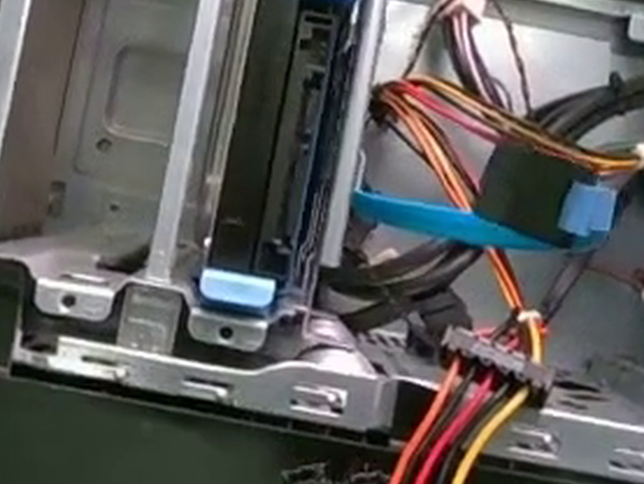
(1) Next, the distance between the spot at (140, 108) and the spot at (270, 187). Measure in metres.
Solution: It comes to 0.166 metres.
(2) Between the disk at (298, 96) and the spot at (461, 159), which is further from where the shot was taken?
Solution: The spot at (461, 159) is deeper.
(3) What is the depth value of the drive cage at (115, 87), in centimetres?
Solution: I'd estimate 36.5 centimetres.
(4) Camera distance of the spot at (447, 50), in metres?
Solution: Somewhere near 0.348 metres.
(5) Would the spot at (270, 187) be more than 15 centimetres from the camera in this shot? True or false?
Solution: True
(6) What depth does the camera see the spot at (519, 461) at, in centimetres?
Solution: The spot at (519, 461) sits about 20.8 centimetres away.
